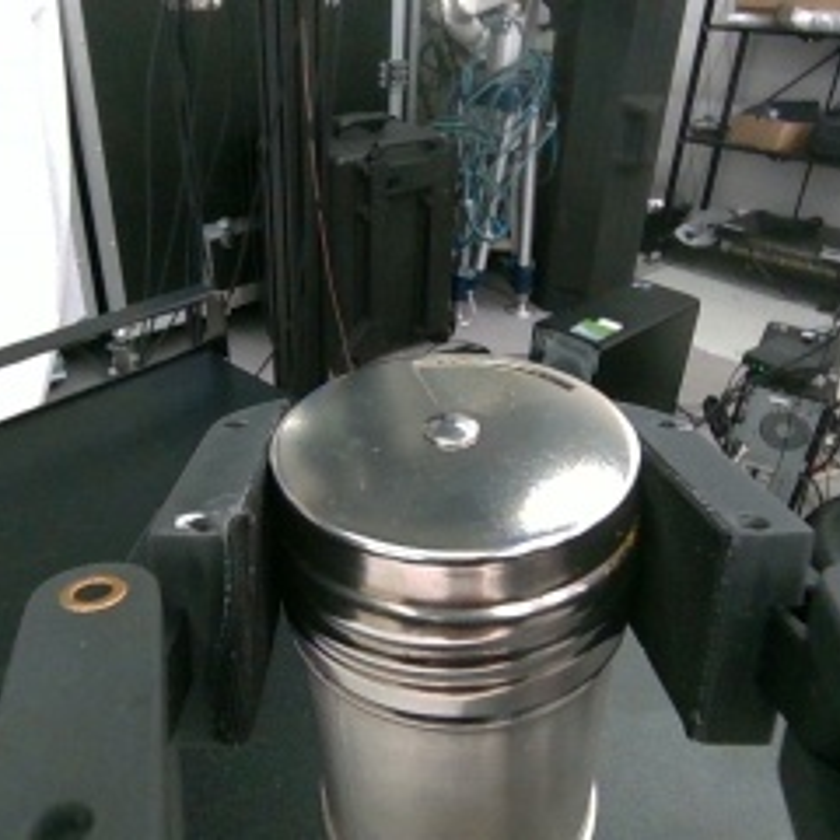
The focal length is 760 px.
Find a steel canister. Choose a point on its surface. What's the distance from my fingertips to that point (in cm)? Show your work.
Where the fingertips would meet: at (434, 462), depth: about 11.2 cm
Steel canister: at (456, 579), depth: about 7.0 cm
Ahead = object depth - fingertip depth = 7.0 - 11.2 = -4.2 cm
Right of the fingertips: about -0.1 cm
Down from the fingertips: about 0.8 cm
Distance = sqrt(ahead^2 + right^2 + down^2) = sqrt((-4.2)^2 + (-0.1)^2 + 0.8^2) = 4.3 cm
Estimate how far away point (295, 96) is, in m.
1.189
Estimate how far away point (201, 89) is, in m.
1.788
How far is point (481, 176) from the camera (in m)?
2.096
